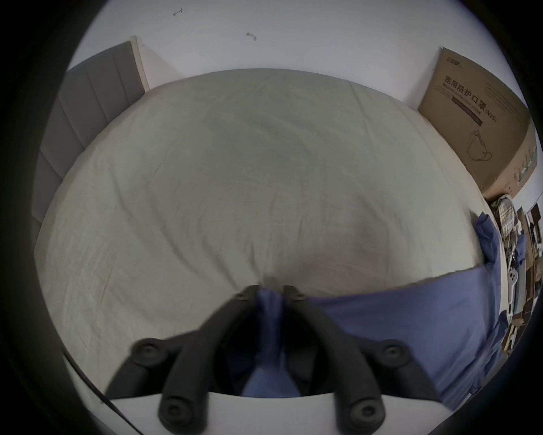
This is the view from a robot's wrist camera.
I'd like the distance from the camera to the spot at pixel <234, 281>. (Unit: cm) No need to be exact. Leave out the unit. 11
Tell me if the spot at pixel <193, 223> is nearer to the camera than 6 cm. no
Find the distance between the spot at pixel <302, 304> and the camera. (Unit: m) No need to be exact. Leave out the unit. 0.08
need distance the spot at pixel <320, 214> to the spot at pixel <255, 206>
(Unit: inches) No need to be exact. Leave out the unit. 2
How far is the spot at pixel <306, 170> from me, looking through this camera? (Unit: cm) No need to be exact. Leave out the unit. 17
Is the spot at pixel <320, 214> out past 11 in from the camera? no
